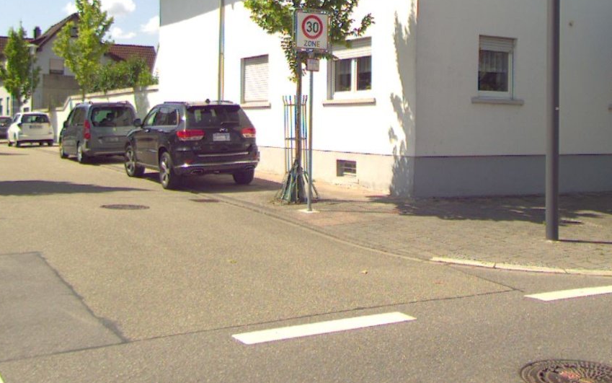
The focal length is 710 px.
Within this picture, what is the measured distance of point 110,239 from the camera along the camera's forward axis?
8770 mm

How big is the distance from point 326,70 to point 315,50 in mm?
4041

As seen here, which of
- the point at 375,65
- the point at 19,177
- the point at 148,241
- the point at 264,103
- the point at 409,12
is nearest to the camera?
the point at 148,241

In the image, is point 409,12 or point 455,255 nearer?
point 455,255

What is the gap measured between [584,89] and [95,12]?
63.7 feet

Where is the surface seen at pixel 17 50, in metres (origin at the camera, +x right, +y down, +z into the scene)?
(-16.65, -7.84, 40.41)

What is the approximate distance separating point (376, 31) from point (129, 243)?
7267mm

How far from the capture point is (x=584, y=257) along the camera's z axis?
29.3 feet

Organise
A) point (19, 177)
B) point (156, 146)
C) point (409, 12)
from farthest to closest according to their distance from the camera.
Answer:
1. point (19, 177)
2. point (156, 146)
3. point (409, 12)

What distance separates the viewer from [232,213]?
11372 mm

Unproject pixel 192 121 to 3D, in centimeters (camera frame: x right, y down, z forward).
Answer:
(-226, -134, 1406)

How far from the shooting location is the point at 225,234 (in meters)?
9.48

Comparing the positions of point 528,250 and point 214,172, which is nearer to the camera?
point 528,250

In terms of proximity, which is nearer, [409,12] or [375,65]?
[409,12]

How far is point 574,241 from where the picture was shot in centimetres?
997

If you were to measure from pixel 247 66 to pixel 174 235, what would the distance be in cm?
1059

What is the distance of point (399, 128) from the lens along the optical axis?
13.4 m

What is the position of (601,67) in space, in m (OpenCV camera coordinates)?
(6.66, -2.68, 15.79)

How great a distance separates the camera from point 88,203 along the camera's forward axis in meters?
11.9

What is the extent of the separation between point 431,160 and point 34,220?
23.5ft

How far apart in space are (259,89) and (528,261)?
1112 cm

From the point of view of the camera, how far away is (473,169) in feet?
46.1

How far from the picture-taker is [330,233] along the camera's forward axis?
10070mm
